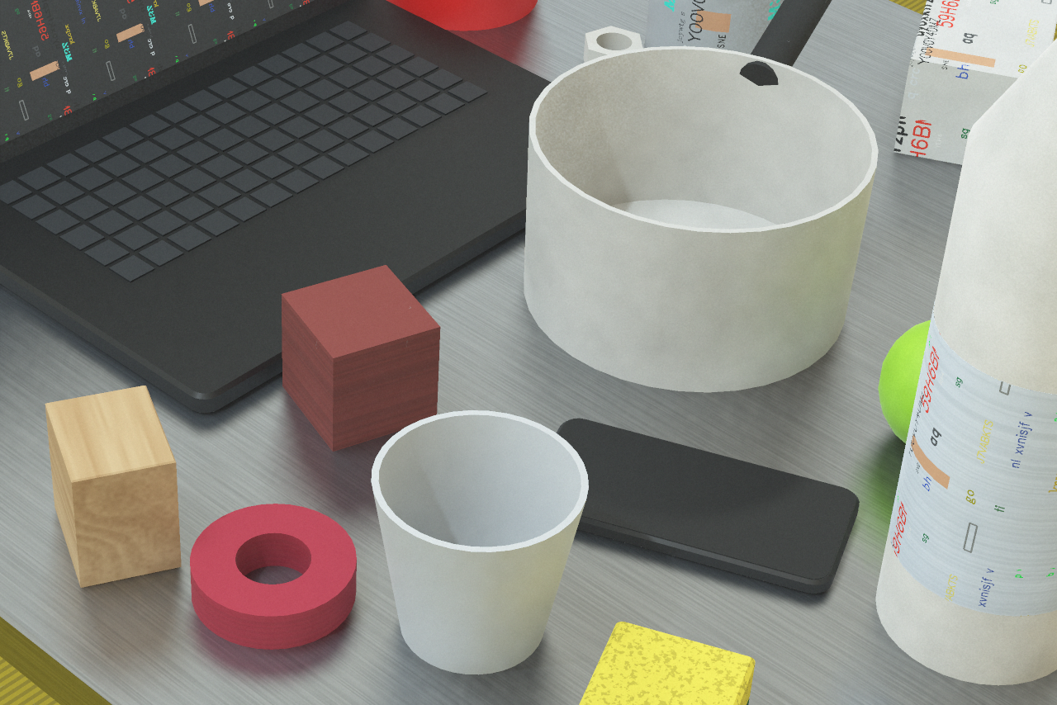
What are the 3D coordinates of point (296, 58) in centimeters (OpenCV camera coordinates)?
(-13.3, -16.8, 130.7)

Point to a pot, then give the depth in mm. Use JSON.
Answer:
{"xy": [697, 172], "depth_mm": 1218}

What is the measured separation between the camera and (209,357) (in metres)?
1.083

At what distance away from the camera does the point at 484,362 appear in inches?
43.76

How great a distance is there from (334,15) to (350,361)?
0.386 meters

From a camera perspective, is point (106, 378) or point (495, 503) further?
point (106, 378)

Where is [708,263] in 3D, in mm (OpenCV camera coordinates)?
(83, -41, 1054)

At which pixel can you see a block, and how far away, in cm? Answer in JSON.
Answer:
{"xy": [114, 485], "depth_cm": 94.4}

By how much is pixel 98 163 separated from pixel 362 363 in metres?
0.259

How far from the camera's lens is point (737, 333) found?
42.59 inches

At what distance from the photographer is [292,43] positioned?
1323mm

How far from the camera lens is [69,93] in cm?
123.1

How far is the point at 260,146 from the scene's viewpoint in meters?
1.233

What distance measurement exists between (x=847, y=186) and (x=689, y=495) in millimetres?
212

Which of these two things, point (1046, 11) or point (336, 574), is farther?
point (1046, 11)

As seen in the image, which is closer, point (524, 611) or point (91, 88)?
point (524, 611)

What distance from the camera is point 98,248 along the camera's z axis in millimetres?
1148

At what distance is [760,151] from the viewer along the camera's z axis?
1.199m

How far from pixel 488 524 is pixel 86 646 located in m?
0.175
